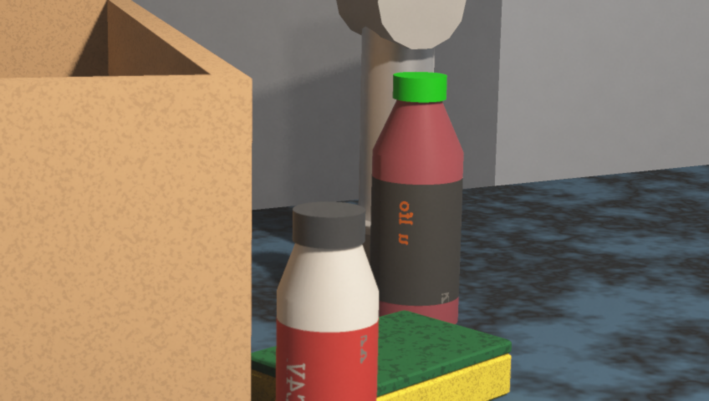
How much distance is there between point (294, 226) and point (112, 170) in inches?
3.16

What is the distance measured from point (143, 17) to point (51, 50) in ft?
0.447

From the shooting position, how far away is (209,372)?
0.600 m

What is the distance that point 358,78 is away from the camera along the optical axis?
3649 mm

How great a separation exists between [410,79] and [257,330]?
0.163m

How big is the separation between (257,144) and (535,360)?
10.144 feet

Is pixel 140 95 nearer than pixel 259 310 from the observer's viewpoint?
Yes

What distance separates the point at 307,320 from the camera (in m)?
0.600

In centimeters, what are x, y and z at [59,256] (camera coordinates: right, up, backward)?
(-11.4, -2.2, -57.3)

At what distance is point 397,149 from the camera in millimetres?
814

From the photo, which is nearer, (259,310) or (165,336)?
(165,336)

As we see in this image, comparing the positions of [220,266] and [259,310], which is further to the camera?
[259,310]

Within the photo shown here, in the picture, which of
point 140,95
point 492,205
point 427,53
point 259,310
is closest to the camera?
point 140,95

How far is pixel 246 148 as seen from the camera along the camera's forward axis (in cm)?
58.4

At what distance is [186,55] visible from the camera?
0.650m

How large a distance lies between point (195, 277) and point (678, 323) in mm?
367

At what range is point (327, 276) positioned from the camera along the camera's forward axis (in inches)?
23.58

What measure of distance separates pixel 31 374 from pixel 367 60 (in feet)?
1.314

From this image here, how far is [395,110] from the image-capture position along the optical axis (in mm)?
823

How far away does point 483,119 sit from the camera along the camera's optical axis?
7.163 ft

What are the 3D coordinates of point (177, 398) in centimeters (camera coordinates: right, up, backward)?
(-7.1, -8.0, -59.8)

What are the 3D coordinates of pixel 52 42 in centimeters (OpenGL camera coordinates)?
(-19.0, 10.0, -93.5)

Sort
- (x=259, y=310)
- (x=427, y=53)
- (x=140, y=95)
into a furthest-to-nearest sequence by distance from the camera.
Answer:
(x=427, y=53) > (x=259, y=310) > (x=140, y=95)
